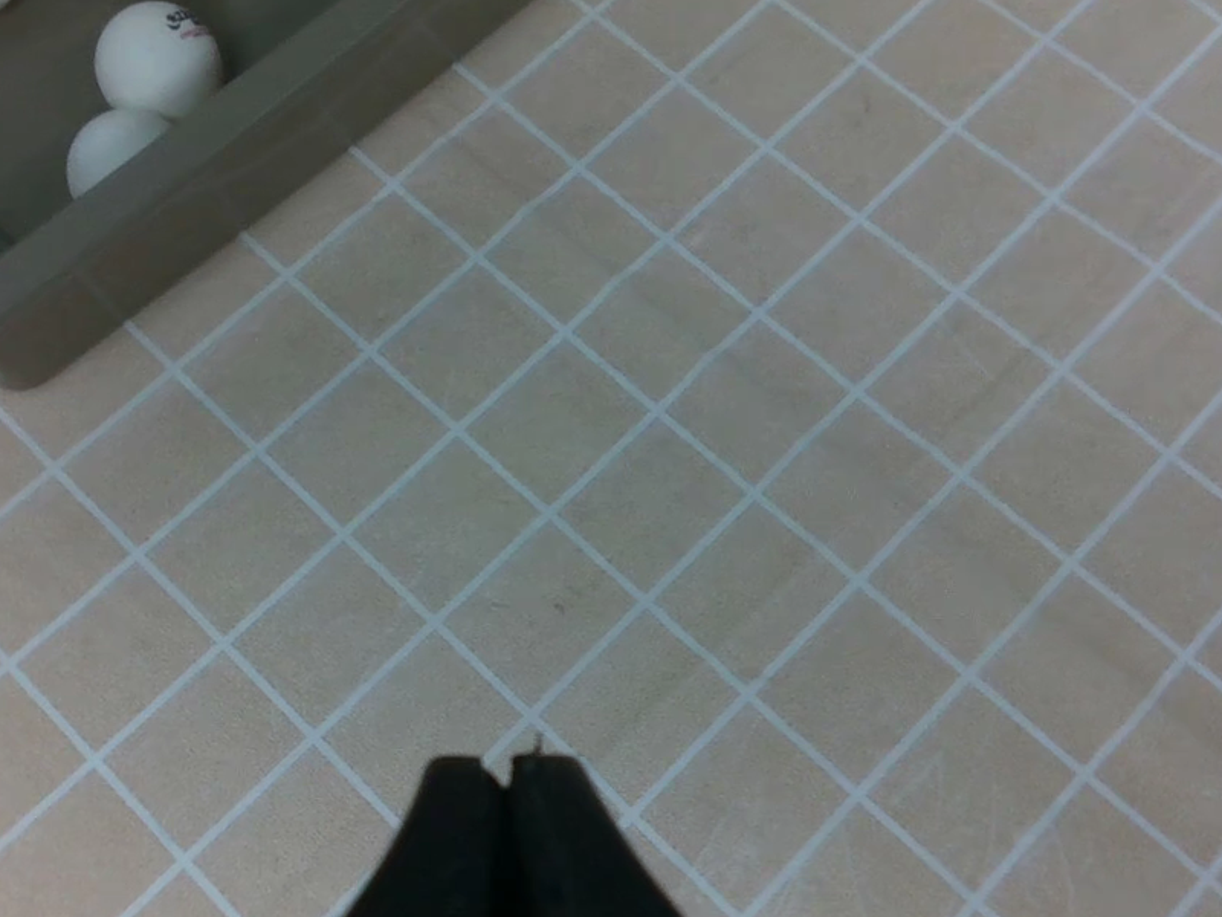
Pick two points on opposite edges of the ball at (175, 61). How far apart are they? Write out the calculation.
True span ~ 3.9 cm
Endpoints: (97, 46), (222, 71)
Span in pixels = sqrt((222 - 97)**2 + (71 - 46)**2) = 127 px
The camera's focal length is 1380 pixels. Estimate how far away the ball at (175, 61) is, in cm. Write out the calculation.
Distance = focal length * true span / span in pixels = 1380 * 3.9 / 127 = 42.4 cm
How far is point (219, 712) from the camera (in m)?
0.39
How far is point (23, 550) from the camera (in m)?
0.41
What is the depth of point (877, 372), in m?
0.43
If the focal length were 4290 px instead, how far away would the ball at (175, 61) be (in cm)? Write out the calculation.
Distance = focal length * true span / span in pixels = 4290 * 3.9 / 127 = 131.7 cm
